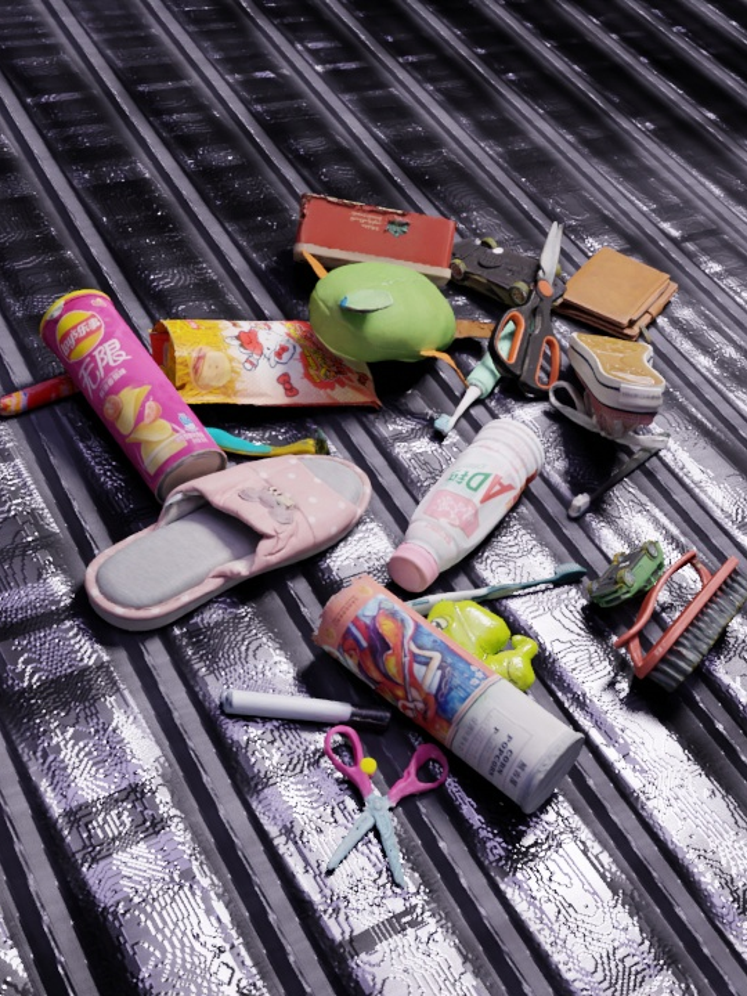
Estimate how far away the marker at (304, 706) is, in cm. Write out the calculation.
Edge pixels: (219, 701), (390, 718)
Real size across the line of sight ≈ 13.0 cm
Size in pixels = √((390 - 219)² + (718 - 701)²) = 172 px
Focal length ≈ 1270 px
Distance = focal length · real size / size in pixels = 1270 · 13.0 / 172 = 96.0 cm
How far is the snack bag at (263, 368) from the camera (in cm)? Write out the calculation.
Edge pixels: (158, 362), (366, 367)
Real size across the line of sight ≈ 20.0 cm
Size in pixels = √((366 - 158)² + (367 - 362)²) = 208 px
Distance = focal length · real size / size in pixels = 1270 · 20.0 / 208 = 122.1 cm
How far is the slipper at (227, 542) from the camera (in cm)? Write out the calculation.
Edge pixels: (88, 596), (357, 468)
Real size across the line of sight ≈ 24.8 cm
Size in pixels = √((357 - 88)² + (596 - 468)²) = 298 px
Distance = focal length · real size / size in pixels = 1270 · 24.8 / 298 = 105.7 cm
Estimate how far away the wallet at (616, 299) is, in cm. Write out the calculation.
Edge pixels: (573, 274), (660, 313)
Real size across the line of sight ≈ 10.8 cm
Size in pixels = √((660 - 573)² + (313 - 274)²) = 95 px
Distance = focal length · real size / size in pixels = 1270 · 10.8 / 95 = 144.4 cm
